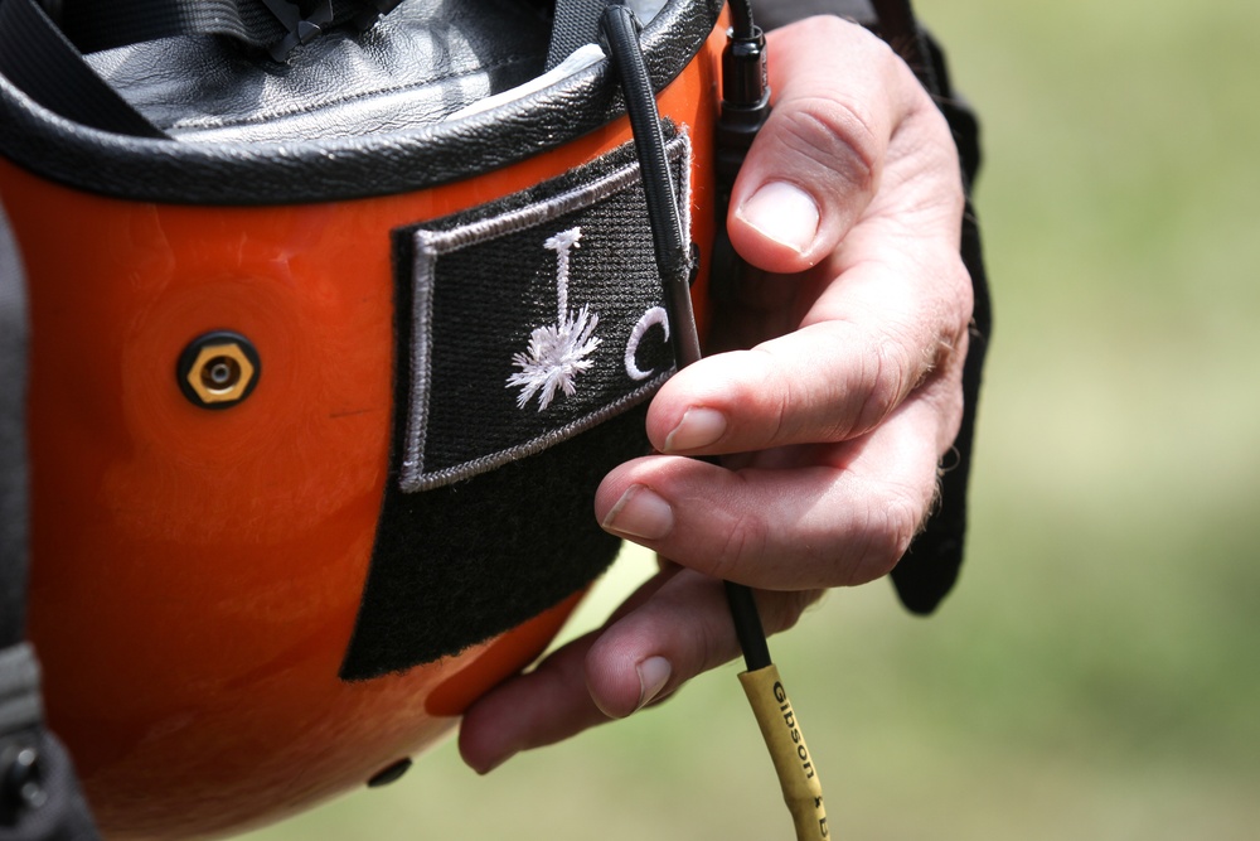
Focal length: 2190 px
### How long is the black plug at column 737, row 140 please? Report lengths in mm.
Around 56 mm.

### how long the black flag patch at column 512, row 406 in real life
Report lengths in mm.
Around 101 mm.

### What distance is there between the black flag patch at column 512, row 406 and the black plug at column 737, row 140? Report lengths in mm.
Around 83 mm.

